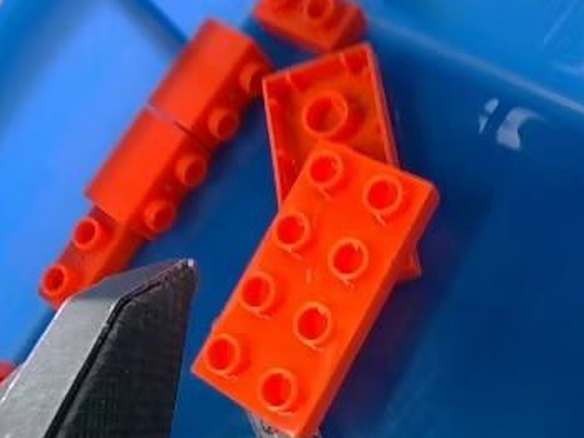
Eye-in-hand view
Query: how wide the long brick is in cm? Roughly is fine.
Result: I'd say 3 centimeters.
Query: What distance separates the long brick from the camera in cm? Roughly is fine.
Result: 14 centimeters, roughly.
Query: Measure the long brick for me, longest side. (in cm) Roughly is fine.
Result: Maybe 6 centimeters.
